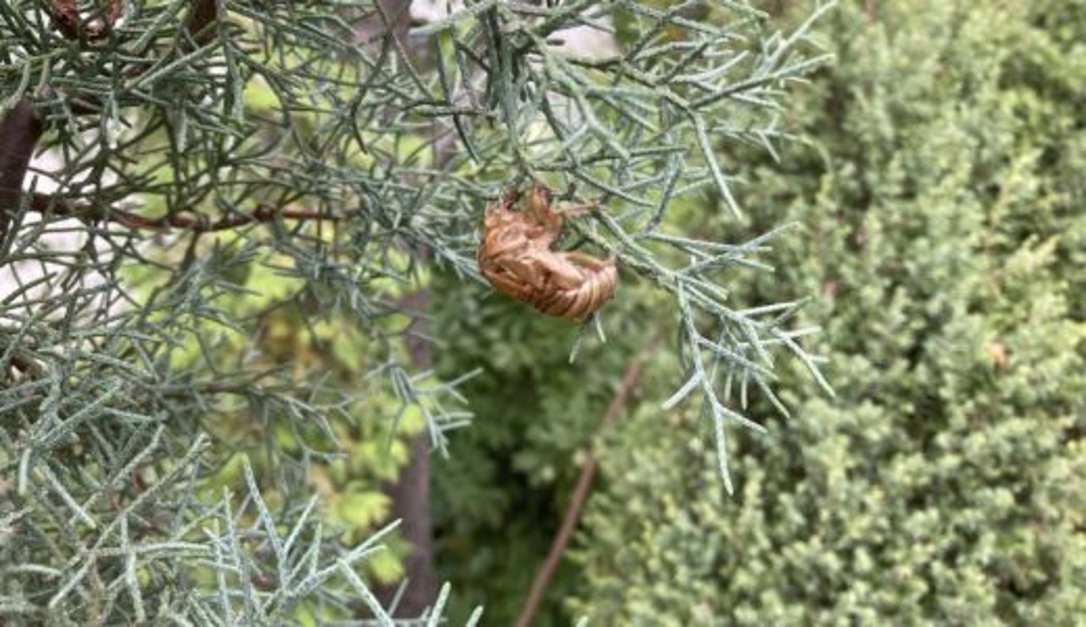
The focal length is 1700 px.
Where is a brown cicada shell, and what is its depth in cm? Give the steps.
Pixel: (537, 260)
Endpoints: (487, 212), (598, 308)
Apparent span = √((598 − 487)² + (308 − 212)²) = 147 px
True span ≈ 2.7 cm
Depth = focal length × true span ÷ apparent span = 1700 × 2.7 ÷ 147 = 31.2 cm
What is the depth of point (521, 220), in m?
0.314
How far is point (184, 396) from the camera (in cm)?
43.2
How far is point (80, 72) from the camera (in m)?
0.337
